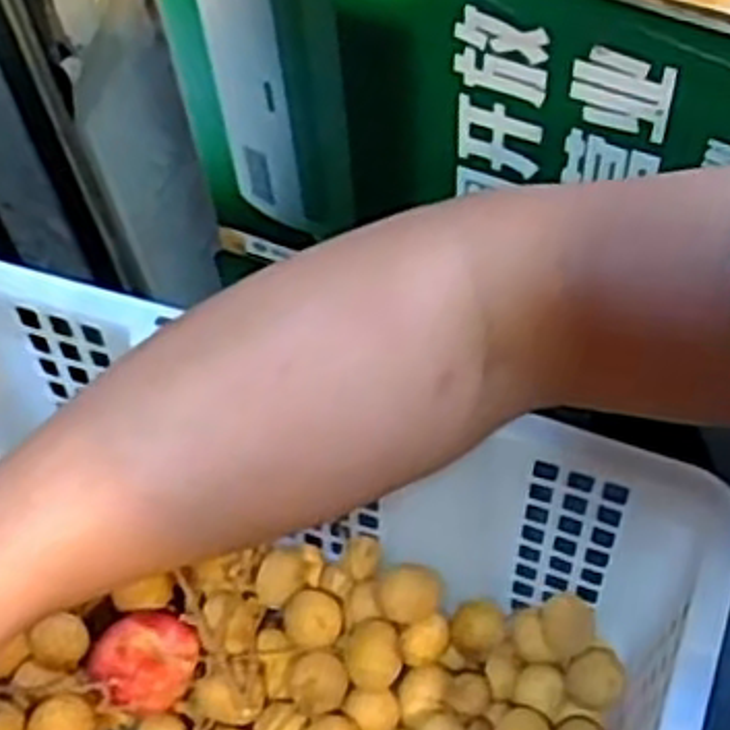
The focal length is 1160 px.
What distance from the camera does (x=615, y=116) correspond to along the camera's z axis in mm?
557

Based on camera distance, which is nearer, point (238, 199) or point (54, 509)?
point (54, 509)

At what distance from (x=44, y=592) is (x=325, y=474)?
0.093 metres

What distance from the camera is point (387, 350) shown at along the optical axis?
385 mm

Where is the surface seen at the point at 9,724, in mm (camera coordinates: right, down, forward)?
(-146, 149, 523)

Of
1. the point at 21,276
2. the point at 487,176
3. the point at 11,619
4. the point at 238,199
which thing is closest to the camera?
the point at 11,619

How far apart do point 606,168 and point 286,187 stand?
230 millimetres

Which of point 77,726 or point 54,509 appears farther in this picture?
point 77,726

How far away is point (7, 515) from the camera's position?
380 mm

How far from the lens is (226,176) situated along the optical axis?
0.777 m

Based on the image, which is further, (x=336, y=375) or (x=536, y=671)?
(x=536, y=671)

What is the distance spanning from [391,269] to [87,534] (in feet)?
0.418

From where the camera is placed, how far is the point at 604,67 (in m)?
0.533

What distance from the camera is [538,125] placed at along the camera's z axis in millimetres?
588

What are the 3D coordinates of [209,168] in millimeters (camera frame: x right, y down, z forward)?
(-102, -130, 777)

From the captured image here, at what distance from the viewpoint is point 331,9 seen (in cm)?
58.6

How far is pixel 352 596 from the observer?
54.1cm

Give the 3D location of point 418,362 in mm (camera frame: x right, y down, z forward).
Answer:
(18, -1, 386)

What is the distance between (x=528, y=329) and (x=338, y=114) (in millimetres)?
311

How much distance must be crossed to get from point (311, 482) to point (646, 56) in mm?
260

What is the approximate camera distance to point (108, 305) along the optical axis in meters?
0.481

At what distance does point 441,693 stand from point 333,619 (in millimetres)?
58

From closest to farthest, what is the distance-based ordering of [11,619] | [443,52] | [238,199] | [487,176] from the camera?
[11,619] < [443,52] < [487,176] < [238,199]
